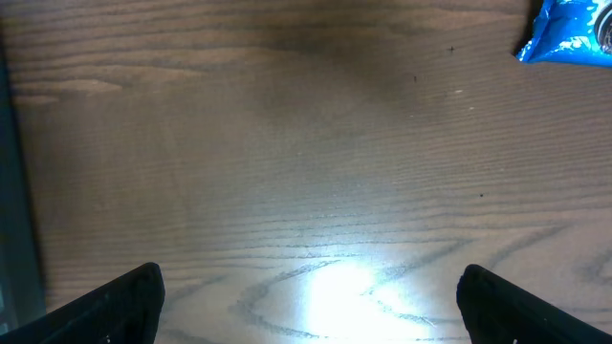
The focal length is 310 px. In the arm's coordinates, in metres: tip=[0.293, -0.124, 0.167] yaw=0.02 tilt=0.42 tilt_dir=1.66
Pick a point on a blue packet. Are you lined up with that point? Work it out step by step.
Blue packet: at (572, 23)
Where the gripper would land: (313, 204)
Error right in the image ≈ 0.193 m
Error up in the image ≈ 0.143 m
Image right, in the arm's axes = (cos(yaw), sin(yaw)) = (cos(0.02), sin(0.02)) = (1.000, 0.020)
Image up, in the arm's axes = (-sin(yaw), cos(yaw)) = (-0.020, 1.000)
Move = error right × image right + error up × image up = 0.193 × (1.000, 0.020) + 0.143 × (-0.020, 1.000) = (0.190, 0.147) m
New position = tip + move = (0.293, -0.124) + (0.190, 0.147) = (0.483, 0.023) m
Distance to move = √(0.190² + 0.147²) = 0.240 m
Lined up (within 0.02 m)? 0.240 ≥ 0.02, so no
